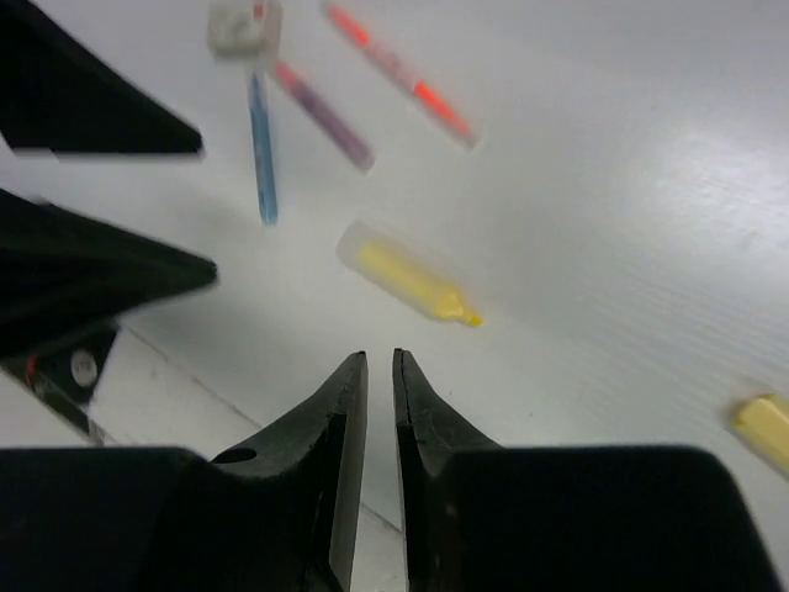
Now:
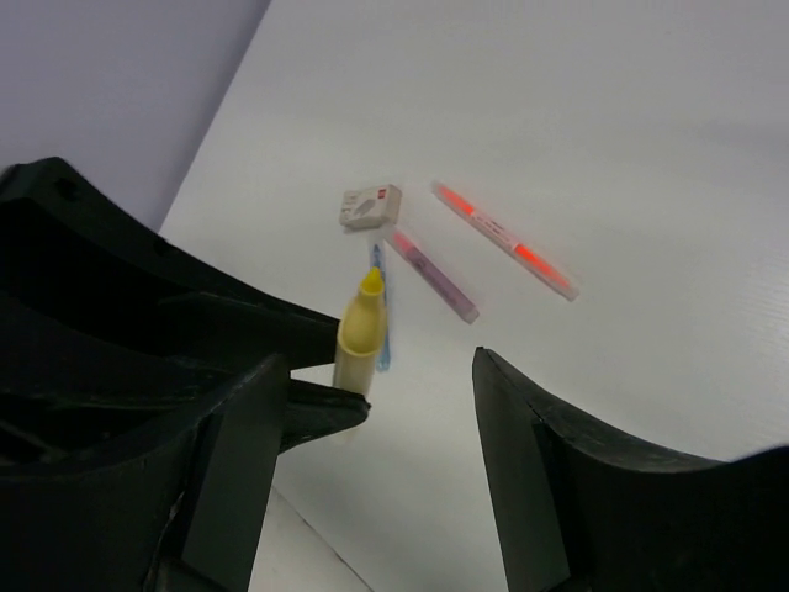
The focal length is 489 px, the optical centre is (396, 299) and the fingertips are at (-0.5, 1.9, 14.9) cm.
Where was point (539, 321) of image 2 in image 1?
[437, 171]
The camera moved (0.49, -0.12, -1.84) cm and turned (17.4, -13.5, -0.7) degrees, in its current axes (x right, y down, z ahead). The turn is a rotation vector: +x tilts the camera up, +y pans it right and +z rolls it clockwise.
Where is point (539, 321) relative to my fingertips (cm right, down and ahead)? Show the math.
In image 1: (437, 171)
Lens distortion: small
With the camera's turn undone = (437, 171) rotated by (-17.4, 13.5, 0.7) degrees = (556, 322)
Disparity in x = 556 − 539 = 17 px
Pixels from centre = 556 − 396 = 160 px
Depth = (focal length × move right − pixels from centre × move ahead) ÷ disparity = (489 × 0.49 − 160 × (-1.84)) ÷ 17 = (239.61 − (-294.4)) ÷ 17 = 534.01 ÷ 17 = 31.4 cm
Right of the camera = (x − centre x) × depth ÷ focal length = (539 − 396) × 31.4 ÷ 489 = 9.2 cm
Down from the camera = (y − centre y) × depth ÷ focal length = (321 − 299) × 31.4 ÷ 489 = 1.4 cm
From the fingertips = (right, down, depth) − fingertips = (9.2, 1.4, 31.4) − (-0.5, 1.9, 14.9) = (9.7, -0.5, 16.5) cm
Would the fingertips close on that exact spot? no
